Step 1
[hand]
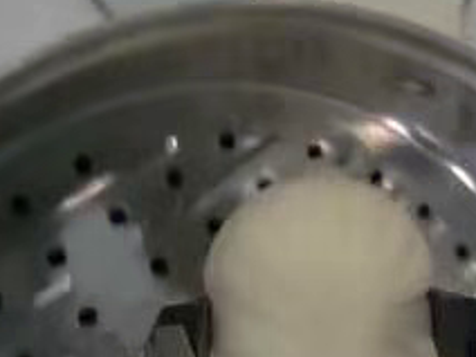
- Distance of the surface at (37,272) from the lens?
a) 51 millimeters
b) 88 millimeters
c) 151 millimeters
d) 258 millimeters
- d
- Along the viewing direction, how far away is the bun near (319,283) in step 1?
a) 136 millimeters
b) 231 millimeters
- b
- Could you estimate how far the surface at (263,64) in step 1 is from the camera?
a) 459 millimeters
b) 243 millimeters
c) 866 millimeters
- b
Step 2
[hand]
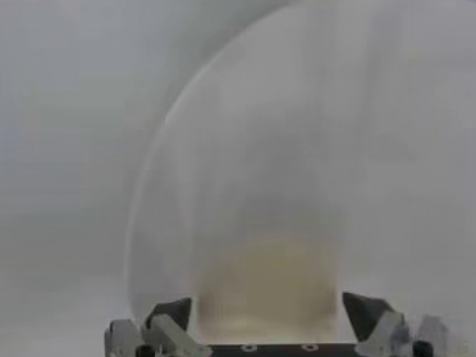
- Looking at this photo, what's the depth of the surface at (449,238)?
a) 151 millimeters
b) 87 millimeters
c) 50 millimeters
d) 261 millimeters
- d
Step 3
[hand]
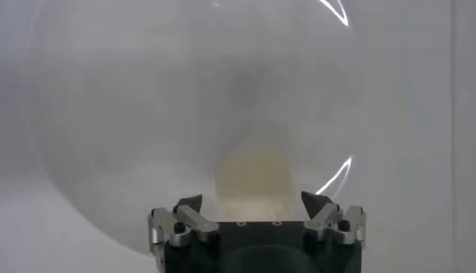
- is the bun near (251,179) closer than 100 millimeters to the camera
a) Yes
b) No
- b
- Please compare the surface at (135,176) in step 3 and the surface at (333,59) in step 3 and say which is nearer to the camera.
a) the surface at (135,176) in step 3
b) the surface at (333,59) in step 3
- a
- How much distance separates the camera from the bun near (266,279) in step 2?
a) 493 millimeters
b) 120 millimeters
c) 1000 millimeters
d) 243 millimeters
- d
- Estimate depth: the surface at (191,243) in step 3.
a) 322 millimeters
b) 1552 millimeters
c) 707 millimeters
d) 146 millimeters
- d
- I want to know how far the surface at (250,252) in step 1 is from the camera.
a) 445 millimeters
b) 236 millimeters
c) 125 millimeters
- b
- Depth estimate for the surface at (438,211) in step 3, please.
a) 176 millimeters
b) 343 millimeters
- b
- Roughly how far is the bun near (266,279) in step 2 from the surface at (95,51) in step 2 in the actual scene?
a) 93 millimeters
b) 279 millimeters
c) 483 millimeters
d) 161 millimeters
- d
